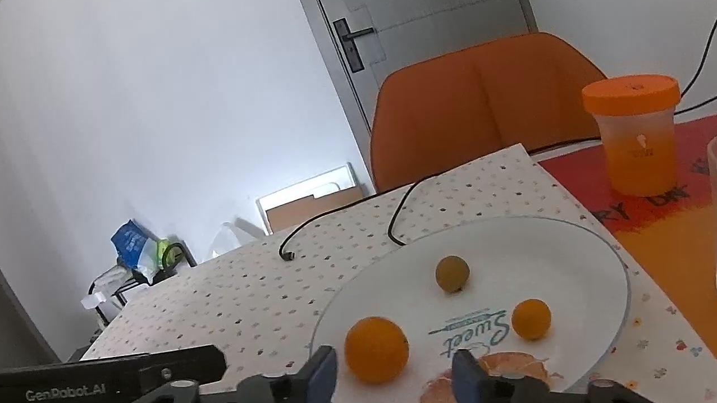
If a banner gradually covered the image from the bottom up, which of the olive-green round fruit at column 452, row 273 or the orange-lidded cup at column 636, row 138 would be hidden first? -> the olive-green round fruit
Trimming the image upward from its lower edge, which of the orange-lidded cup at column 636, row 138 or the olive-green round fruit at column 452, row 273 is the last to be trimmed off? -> the orange-lidded cup
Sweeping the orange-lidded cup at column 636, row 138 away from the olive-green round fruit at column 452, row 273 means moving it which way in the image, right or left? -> right
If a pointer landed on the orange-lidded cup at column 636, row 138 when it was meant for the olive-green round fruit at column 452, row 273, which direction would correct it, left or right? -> left
